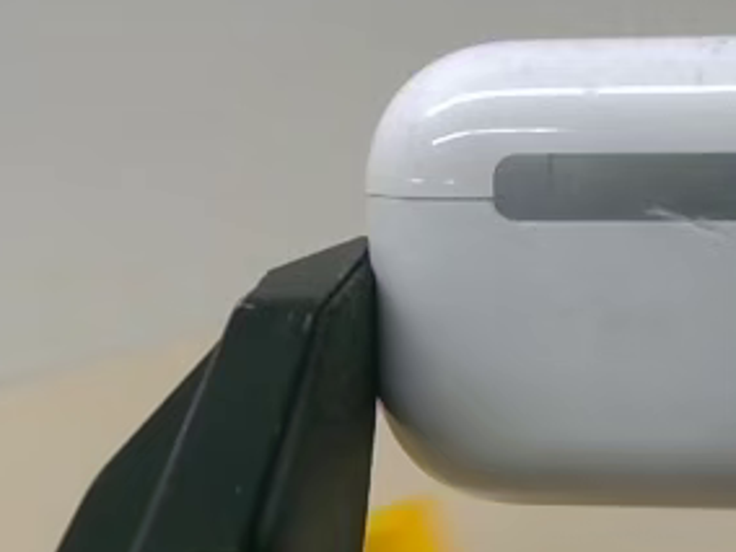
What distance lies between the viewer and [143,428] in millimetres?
73

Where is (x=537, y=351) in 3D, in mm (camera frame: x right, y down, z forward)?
(15, 7, 88)

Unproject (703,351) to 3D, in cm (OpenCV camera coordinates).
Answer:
(2.8, 0.6, 8.4)

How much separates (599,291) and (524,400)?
12 millimetres

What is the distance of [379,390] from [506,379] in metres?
0.013

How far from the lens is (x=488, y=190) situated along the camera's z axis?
0.288ft

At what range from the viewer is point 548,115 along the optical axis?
0.086 metres

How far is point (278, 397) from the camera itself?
2.81 inches

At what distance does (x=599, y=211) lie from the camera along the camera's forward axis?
0.085m

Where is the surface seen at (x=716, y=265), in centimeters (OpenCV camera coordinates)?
(2.9, -0.1, 8.3)

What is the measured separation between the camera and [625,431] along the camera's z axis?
87 mm

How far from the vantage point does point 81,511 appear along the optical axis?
0.224 ft

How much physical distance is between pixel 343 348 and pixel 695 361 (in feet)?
0.097

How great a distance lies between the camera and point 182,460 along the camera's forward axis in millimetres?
69

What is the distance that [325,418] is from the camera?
7.7cm
